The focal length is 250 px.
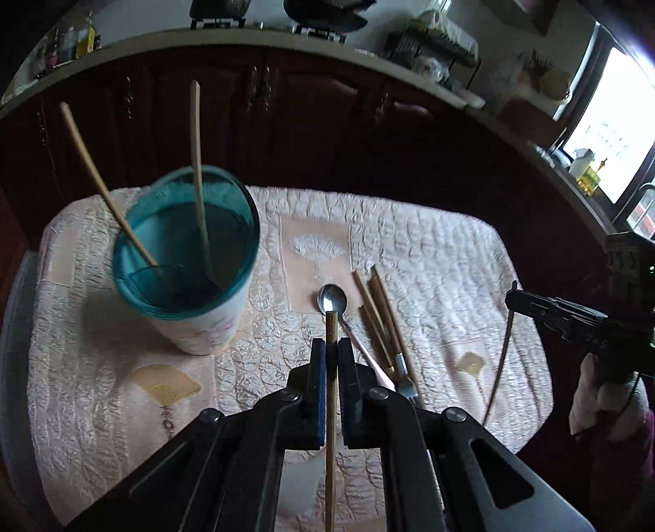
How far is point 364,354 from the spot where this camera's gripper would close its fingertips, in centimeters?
16.4

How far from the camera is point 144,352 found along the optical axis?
20.1 centimetres

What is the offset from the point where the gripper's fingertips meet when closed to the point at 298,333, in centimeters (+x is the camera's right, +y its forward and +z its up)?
(-3.2, 14.3, -2.4)

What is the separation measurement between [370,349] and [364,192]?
90.2cm

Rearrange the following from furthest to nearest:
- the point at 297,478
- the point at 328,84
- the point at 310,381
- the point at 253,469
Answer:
the point at 328,84 > the point at 297,478 > the point at 310,381 > the point at 253,469

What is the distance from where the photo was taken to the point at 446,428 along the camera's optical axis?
63 mm

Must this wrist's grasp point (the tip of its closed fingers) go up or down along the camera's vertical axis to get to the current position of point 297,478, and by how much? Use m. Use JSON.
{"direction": "down", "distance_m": 0.149}

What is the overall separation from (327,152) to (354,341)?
778 millimetres

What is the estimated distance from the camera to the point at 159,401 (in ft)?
0.596

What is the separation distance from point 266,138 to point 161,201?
693 millimetres

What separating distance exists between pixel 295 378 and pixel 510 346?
0.428 metres

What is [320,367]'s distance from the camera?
0.317 ft

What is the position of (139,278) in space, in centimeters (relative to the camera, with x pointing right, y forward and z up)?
(-14.7, 15.8, 0.2)

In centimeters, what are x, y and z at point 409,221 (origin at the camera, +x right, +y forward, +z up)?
(13.6, 39.1, 9.9)

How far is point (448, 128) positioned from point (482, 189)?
1.048 feet

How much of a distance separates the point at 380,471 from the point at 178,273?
0.891 feet

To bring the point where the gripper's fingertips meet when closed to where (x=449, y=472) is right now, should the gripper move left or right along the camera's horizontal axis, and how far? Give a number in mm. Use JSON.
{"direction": "right", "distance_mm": 36}

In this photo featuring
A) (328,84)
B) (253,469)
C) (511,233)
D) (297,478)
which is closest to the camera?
(253,469)

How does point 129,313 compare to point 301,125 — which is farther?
point 301,125

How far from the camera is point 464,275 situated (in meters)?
0.415

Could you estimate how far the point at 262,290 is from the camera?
0.953ft

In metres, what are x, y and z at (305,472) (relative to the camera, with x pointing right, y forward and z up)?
(-0.021, 0.186, -0.180)

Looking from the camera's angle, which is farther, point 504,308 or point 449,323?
point 504,308

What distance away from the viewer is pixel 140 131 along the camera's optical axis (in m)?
0.525

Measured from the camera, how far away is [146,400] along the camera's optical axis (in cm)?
17.6

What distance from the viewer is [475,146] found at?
0.754 meters

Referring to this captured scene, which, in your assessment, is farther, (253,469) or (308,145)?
(308,145)
